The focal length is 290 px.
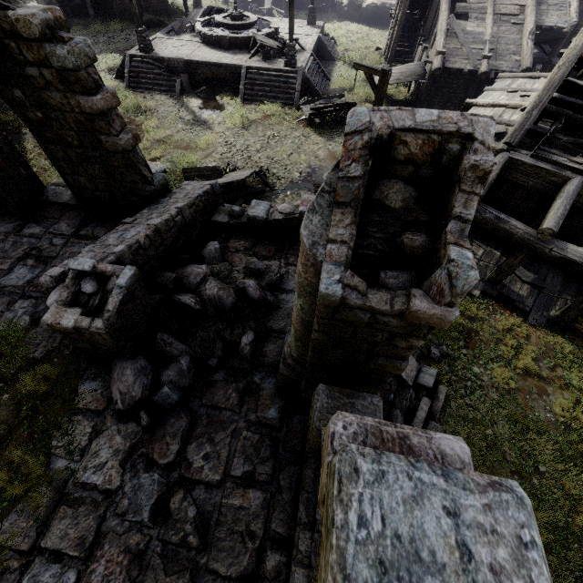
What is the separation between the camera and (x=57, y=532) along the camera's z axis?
200 inches

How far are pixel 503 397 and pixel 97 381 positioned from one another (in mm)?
10014

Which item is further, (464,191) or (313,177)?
(313,177)

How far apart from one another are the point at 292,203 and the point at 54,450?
820 cm

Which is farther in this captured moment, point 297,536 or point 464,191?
point 297,536

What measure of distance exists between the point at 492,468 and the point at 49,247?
1316 cm

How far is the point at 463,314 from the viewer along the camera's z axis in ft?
31.3

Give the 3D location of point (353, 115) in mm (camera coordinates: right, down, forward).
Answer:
(585, -1652, 2732)

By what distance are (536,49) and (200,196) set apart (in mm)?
24368

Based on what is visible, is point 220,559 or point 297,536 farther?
point 220,559

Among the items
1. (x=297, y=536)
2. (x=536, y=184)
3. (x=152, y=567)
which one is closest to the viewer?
(x=297, y=536)

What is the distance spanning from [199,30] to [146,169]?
760 inches

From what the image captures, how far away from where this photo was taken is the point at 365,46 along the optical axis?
26172mm

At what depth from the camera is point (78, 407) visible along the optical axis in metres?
6.25

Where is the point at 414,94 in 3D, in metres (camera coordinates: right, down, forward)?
(7.78, -12.43, 18.38)

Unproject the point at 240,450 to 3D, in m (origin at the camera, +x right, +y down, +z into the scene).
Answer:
(-1.04, 3.20, 5.87)

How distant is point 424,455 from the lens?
1.84m

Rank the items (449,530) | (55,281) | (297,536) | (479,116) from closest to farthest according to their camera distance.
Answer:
1. (449,530)
2. (479,116)
3. (297,536)
4. (55,281)

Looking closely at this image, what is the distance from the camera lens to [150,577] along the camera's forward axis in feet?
15.7

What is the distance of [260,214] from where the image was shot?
888cm

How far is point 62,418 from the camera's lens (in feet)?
20.1

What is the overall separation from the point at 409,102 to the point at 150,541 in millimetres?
24736

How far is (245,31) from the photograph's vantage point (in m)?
21.6
